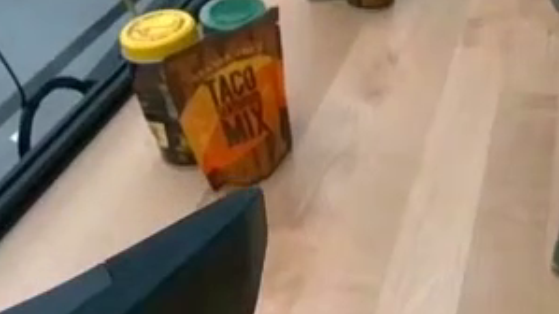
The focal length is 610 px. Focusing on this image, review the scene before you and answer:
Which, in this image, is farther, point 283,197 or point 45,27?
point 45,27

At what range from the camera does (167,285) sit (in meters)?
0.075

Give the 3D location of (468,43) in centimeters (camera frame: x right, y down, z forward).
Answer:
(17.4, -10.4, 53.4)

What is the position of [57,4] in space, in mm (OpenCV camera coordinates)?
(-798, -562, 2356)

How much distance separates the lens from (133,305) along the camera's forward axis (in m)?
0.070

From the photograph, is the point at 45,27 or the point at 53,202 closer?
the point at 53,202

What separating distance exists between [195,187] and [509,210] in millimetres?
220

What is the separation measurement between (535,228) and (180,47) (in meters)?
0.258

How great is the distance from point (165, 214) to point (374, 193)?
144 mm

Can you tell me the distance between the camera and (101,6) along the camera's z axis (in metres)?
2.304

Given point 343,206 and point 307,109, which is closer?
point 343,206

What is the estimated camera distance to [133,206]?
444 millimetres

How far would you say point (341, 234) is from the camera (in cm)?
40.0

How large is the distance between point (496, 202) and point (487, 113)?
0.095 meters

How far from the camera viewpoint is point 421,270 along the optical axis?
0.371 m

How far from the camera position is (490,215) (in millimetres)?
392

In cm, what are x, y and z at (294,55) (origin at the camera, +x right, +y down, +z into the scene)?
(1.5, -9.3, 55.4)

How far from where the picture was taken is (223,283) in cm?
9.0

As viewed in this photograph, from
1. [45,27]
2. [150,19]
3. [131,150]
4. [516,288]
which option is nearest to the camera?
[516,288]

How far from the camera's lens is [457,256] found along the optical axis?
1.224ft

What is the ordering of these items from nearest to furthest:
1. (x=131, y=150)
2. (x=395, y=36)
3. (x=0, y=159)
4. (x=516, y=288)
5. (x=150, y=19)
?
(x=516, y=288) < (x=150, y=19) < (x=131, y=150) < (x=395, y=36) < (x=0, y=159)

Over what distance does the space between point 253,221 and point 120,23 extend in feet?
7.333

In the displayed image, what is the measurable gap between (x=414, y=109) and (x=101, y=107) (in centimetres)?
24.8
